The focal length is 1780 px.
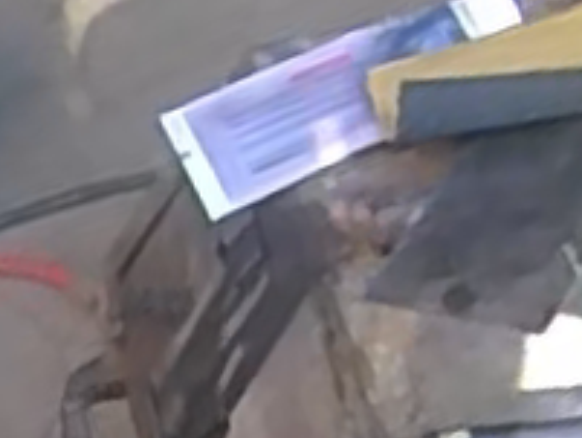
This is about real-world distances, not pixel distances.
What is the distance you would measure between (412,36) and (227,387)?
21.0cm

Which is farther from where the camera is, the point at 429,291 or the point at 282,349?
the point at 282,349

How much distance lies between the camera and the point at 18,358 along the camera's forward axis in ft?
5.468

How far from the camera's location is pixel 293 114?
94.4 cm

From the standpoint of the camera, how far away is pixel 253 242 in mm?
948

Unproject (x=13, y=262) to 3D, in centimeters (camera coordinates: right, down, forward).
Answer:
(-27.1, 4.2, 172.5)

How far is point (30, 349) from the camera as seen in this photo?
167.5 cm

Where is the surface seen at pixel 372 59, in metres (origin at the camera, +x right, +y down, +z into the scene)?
(0.042, -0.084, 0.949)

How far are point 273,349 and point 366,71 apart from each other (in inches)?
6.07

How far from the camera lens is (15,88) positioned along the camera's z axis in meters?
1.837

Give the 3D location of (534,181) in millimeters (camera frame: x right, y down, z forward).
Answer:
(115, -18, 859)

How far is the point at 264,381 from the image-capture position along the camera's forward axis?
3.036ft

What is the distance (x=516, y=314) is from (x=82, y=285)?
970 mm

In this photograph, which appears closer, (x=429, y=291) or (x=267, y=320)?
(x=429, y=291)

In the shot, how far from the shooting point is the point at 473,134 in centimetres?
89.9

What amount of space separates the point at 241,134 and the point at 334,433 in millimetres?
173

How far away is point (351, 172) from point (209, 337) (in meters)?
0.129

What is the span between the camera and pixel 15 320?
1.696 m

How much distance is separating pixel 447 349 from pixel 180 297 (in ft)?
0.632

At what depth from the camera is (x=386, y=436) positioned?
83.8cm
